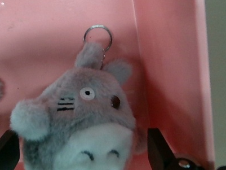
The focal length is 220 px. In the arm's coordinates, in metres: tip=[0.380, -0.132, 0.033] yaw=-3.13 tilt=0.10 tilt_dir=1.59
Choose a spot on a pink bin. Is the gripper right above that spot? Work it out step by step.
Pink bin: pixel (164, 30)
Where the gripper would land: (83, 133)
Error right in the picture ≈ 0.050 m
Error up in the picture ≈ 0.078 m
Picture right, in the arm's axes = (cos(yaw), sin(yaw)) = (cos(-3.13), sin(-3.13)) = (-1.000, -0.012)
Picture up, in the arm's axes = (-sin(yaw), cos(yaw)) = (0.012, -1.000)
Move = error right × picture right + error up × picture up = 0.050 × (-1.000, -0.012) + 0.078 × (0.012, -1.000) = (-0.049, -0.079) m
Goal = tip + move = (0.380, -0.132) + (-0.049, -0.079) = (0.331, -0.211) m
Length of the move = √((-0.049)² + (-0.079)²) = 0.093 m
Lined up (within 0.02 m)? 0.093 ≥ 0.02, so no
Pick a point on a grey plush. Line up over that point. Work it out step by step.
Grey plush: pixel (79, 109)
Where the gripper would land: (83, 133)
Error right in the picture ≈ -0.002 m
Error up in the picture ≈ 0.023 m
Picture right, in the arm's axes = (cos(yaw), sin(yaw)) = (cos(-3.13), sin(-3.13)) = (-1.000, -0.012)
Picture up, in the arm's axes = (-sin(yaw), cos(yaw)) = (0.012, -1.000)
Move = error right × picture right + error up × picture up = -0.002 × (-1.000, -0.012) + 0.023 × (0.012, -1.000) = (0.002, -0.023) m
Goal = tip + move = (0.380, -0.132) + (0.002, -0.023) = (0.382, -0.155) m
Length of the move = √(0.002² + (-0.023)²) = 0.023 m
Lined up to begin with (within 0.02 m)? 0.023 ≥ 0.02, so no
